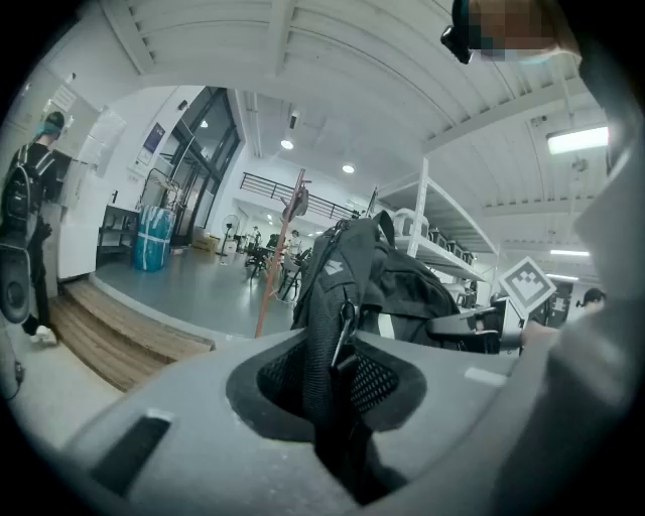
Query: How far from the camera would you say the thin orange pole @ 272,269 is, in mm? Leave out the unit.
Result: 959
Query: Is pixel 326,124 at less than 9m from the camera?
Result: Yes.
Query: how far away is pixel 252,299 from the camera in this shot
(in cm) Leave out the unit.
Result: 213
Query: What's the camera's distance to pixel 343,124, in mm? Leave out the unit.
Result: 3806
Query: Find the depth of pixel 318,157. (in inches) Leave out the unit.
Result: 224
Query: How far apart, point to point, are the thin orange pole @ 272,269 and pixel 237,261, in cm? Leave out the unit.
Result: 410
